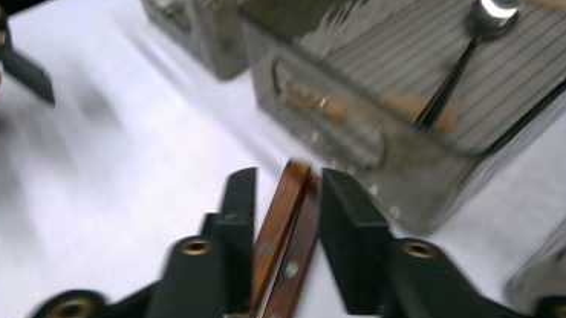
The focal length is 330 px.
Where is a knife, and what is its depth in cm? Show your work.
Pixel: (297, 257)
Edges: (280, 263), (306, 272)
Span in pixels = √((306 - 280)² + (272 - 263)²) = 28 px
True span ≈ 1.4 cm
Depth = focal length × true span / span in pixels = 330 × 1.4 / 28 = 16.5 cm
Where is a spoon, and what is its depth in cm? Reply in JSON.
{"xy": [493, 16], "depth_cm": 25.2}
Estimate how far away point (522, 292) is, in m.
0.14
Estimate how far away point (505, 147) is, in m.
0.13
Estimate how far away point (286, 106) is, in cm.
21.1
